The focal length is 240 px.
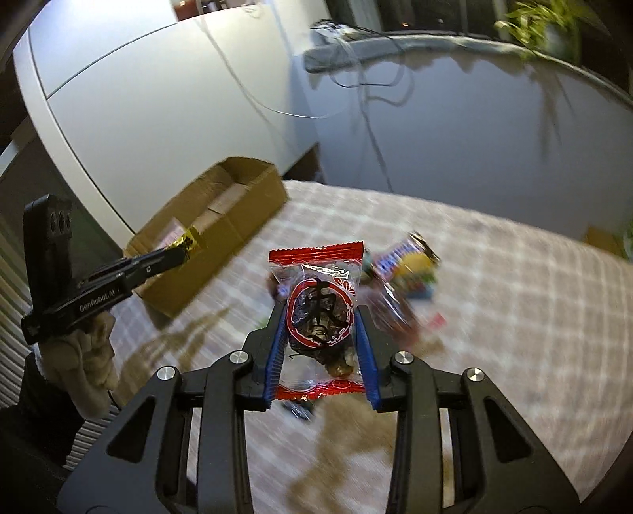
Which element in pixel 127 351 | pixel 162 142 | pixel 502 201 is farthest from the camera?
pixel 502 201

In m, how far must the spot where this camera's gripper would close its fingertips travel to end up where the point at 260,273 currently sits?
0.173

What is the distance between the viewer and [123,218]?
1.145 ft

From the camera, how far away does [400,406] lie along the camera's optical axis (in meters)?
0.063

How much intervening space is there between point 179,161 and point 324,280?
46.6cm

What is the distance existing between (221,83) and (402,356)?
1.986ft

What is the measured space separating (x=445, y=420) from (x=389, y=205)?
253 mm

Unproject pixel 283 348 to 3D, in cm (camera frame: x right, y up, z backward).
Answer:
(-1.4, -4.2, -9.9)

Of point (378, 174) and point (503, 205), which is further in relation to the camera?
point (378, 174)

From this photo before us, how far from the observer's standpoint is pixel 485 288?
0.638 feet

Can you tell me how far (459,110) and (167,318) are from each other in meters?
0.733

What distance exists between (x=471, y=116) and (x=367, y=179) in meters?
0.424

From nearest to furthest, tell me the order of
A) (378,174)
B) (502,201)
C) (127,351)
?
(127,351) → (502,201) → (378,174)

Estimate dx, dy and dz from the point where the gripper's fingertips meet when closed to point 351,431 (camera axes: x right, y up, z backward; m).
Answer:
(0.026, -0.107, -0.023)

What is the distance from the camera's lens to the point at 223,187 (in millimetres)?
436

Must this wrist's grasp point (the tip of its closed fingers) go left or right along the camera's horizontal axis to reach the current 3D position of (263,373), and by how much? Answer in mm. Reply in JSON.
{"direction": "left", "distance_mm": 19}

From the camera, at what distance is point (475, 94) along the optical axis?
0.398m

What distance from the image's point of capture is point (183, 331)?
0.256 meters

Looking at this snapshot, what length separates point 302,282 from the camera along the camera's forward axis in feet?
0.376

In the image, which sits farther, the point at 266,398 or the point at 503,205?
the point at 503,205

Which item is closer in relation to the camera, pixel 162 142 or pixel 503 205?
pixel 162 142

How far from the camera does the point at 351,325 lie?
0.350 feet

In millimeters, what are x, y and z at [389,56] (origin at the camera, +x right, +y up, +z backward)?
(179, 481, -442)

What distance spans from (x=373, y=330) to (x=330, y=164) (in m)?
0.823

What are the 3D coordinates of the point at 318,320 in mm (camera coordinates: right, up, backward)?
(0, -31, -106)

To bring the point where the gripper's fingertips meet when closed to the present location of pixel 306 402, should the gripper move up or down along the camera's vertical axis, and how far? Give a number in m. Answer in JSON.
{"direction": "down", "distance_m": 0.087}

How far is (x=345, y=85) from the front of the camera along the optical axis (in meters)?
0.572
